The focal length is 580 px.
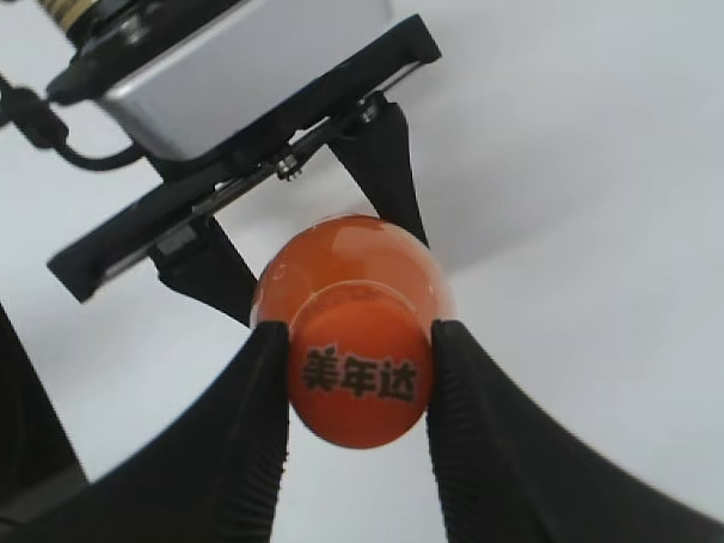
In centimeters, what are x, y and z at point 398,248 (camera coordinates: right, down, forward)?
(1.0, -0.6, 15.7)

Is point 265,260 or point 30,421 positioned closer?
point 265,260

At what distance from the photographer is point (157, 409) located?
0.353m

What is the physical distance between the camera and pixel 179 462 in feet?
0.243

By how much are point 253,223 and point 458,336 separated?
0.827 ft

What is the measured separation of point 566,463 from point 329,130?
0.523ft

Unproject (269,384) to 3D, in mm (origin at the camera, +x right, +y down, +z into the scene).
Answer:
(-15, 18, 95)

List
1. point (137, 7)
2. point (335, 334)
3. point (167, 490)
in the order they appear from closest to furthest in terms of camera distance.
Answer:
1. point (167, 490)
2. point (335, 334)
3. point (137, 7)

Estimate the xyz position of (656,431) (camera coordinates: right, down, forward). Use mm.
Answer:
(180, 97, 364)

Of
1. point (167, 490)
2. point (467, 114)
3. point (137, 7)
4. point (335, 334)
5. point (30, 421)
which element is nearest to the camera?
point (167, 490)

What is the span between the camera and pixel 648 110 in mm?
342

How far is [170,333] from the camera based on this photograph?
349 mm

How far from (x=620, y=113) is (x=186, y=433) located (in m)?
0.335

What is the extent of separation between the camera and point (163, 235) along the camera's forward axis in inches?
8.06

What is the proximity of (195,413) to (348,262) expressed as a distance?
0.069 meters

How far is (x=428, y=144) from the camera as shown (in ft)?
1.120

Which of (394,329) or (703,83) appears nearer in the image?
(394,329)

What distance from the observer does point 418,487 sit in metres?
0.363

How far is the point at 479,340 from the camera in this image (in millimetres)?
354

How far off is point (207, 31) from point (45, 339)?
284mm

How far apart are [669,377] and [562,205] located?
12.4 centimetres

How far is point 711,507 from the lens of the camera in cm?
37.0

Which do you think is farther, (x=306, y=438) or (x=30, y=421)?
(x=30, y=421)
